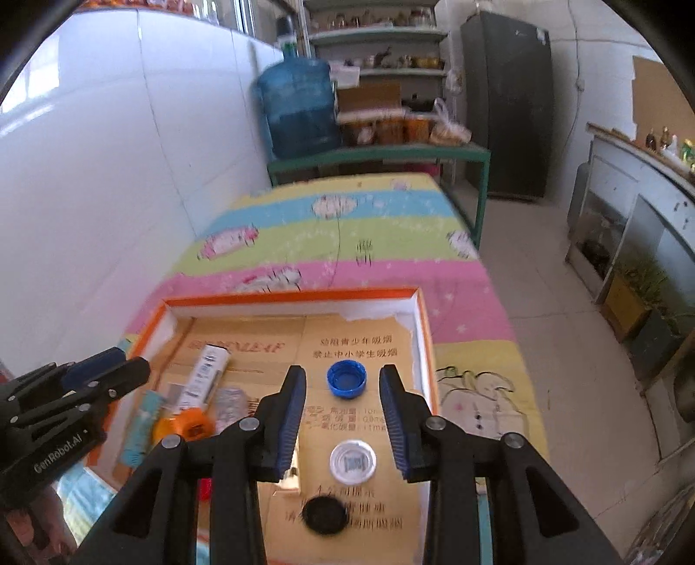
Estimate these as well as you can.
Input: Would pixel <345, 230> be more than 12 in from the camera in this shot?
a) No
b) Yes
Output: b
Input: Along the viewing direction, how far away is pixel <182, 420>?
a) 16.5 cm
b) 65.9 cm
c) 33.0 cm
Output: a
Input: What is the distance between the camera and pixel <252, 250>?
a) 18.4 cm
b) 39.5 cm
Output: b
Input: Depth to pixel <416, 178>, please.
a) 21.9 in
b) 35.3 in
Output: a
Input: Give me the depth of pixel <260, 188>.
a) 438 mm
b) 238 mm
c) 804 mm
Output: c
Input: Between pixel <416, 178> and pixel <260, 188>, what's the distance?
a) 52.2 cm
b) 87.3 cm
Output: a
